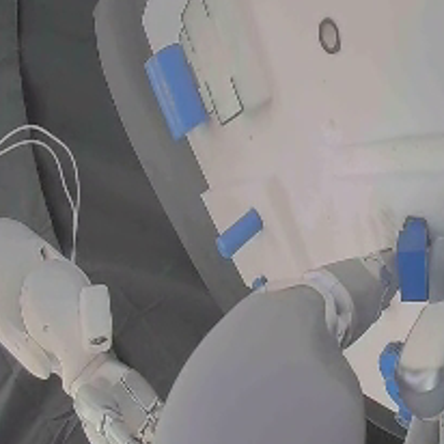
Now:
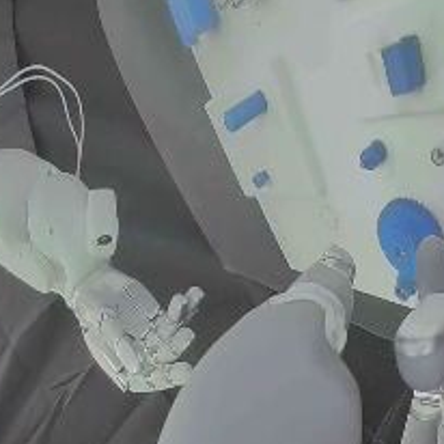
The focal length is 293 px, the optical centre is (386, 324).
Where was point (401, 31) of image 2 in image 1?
[408, 206]
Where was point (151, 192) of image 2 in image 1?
[158, 232]
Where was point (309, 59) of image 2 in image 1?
[305, 194]
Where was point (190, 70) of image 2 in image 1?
[188, 153]
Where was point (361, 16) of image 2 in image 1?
[361, 169]
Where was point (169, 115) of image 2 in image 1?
[170, 182]
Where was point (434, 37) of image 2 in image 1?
out of view
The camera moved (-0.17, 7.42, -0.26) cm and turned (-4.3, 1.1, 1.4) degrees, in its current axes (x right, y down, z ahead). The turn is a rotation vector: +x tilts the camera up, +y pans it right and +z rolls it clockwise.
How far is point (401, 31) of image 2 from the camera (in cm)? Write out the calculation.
Same point in image 1: (408, 206)
Lens distortion: too large to triangulate
Depth by eye ~ 12.9 cm
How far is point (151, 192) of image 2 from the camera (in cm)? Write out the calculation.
Same point in image 1: (158, 232)
Lens distortion: too large to triangulate
Depth by eye ~ 85.1 cm
